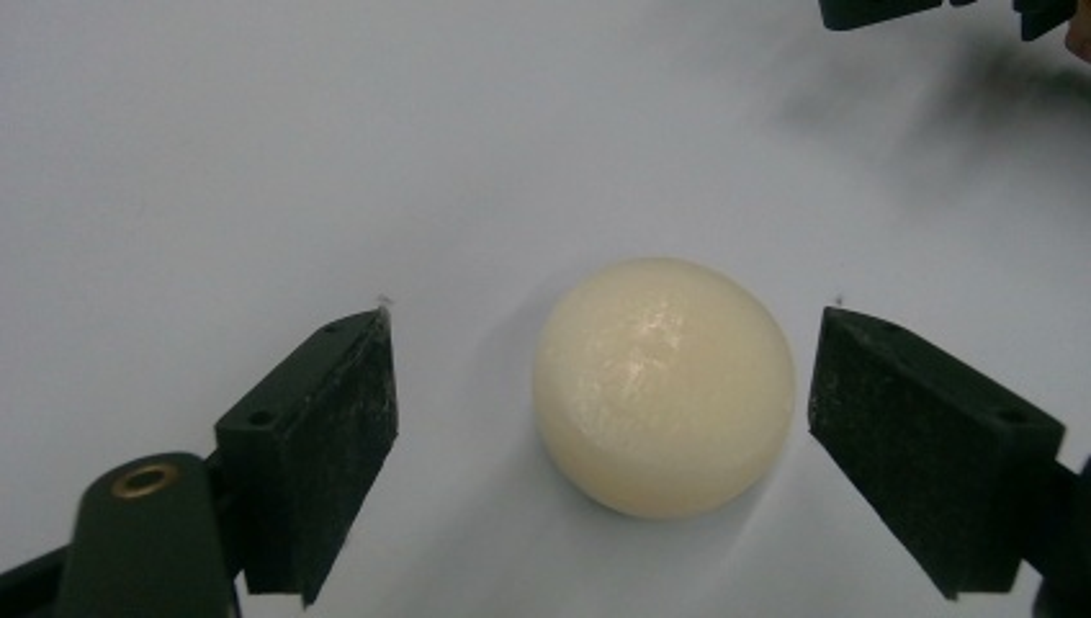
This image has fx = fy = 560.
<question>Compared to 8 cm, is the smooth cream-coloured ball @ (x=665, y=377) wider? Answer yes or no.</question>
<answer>no</answer>
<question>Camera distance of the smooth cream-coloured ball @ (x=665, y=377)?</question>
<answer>The camera sees the smooth cream-coloured ball @ (x=665, y=377) at a depth of 12.9 cm.</answer>
